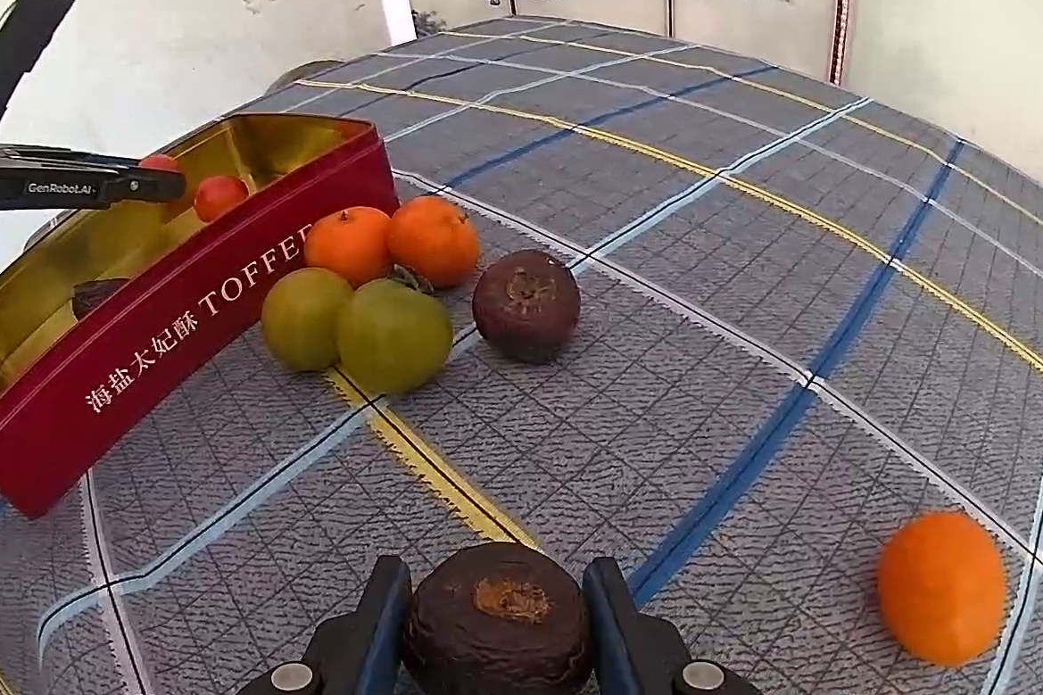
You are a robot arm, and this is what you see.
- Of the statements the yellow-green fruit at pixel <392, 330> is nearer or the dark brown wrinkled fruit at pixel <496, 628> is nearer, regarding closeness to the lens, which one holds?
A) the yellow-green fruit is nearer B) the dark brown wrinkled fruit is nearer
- B
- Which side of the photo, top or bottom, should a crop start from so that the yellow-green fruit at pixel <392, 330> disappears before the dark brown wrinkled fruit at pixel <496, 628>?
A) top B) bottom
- A
